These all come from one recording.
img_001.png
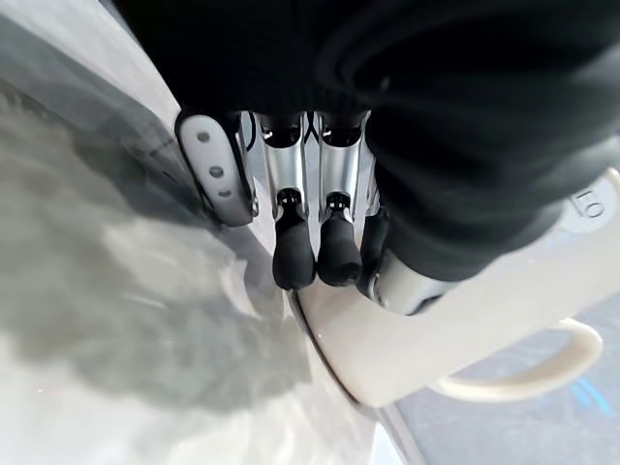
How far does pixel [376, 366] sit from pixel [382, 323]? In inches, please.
~1.0 inches
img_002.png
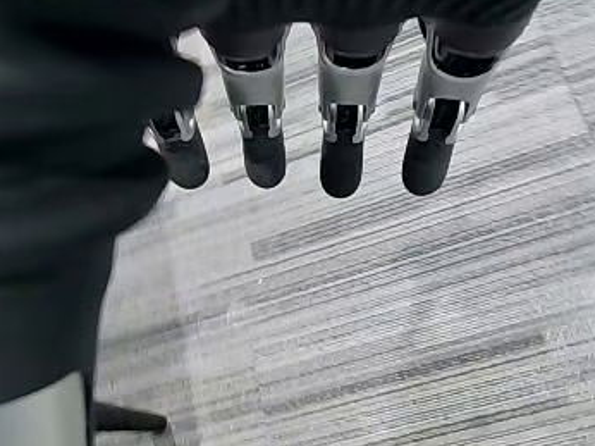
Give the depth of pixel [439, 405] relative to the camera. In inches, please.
~21.8 inches
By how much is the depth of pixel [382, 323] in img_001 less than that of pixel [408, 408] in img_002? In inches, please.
16.1 inches
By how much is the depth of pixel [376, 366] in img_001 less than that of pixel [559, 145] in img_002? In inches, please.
18.9 inches
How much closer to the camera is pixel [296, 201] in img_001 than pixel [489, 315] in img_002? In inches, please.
17.2 inches
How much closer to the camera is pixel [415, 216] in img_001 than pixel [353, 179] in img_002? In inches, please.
5.2 inches
